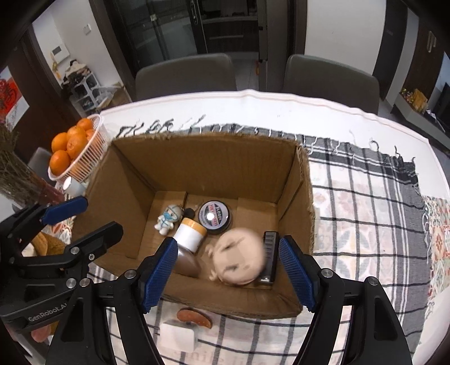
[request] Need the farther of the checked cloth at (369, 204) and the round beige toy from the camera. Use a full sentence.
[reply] Between the round beige toy and the checked cloth at (369, 204), the one that lies farther from the camera is the checked cloth.
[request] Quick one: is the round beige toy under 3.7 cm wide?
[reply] no
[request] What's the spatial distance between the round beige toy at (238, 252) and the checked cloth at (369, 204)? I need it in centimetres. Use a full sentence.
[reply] The distance separating the round beige toy at (238, 252) and the checked cloth at (369, 204) is roughly 27 cm.
